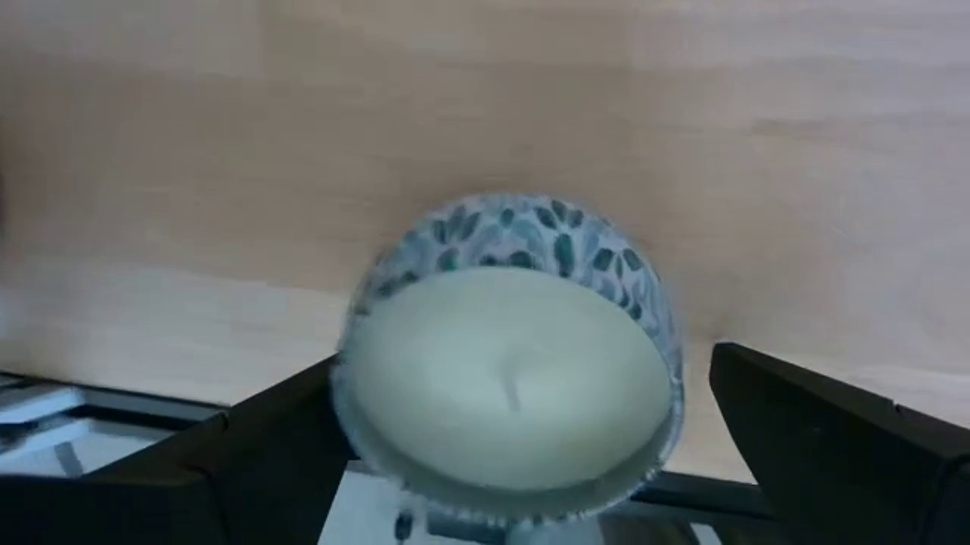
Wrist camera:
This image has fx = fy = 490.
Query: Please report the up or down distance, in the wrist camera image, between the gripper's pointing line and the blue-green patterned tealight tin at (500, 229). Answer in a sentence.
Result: Go 3.5 cm up.
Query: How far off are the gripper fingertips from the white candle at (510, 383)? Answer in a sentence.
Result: That's about 1.9 cm.
